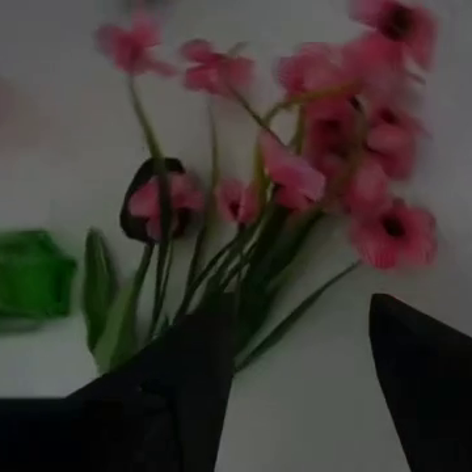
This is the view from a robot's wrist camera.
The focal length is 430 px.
How far laterally do the gripper fingers have to travel to be aligned with the green leaf at pixel (100, 273), in inches? Number only. Positive means left. +4.4
What forward advance puts the fingertips level with the green leaf at pixel (100, 273), in inches? Number only. 5.1
Do I correct left or right to get aligned with the bloom at pixel (393, 236)? right
